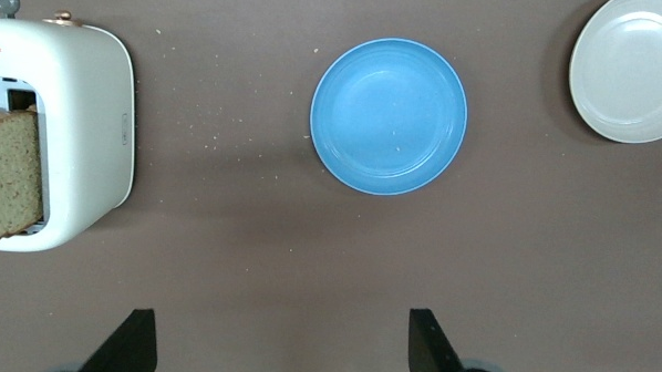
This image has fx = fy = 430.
**Question:** For someone facing the lens head-on, which arm, left or right, could reach the toaster without crossing their body?
**Answer:** right

**Question:** Would moving the gripper left in the camera's view bring it closer to the toaster?
**Answer:** yes

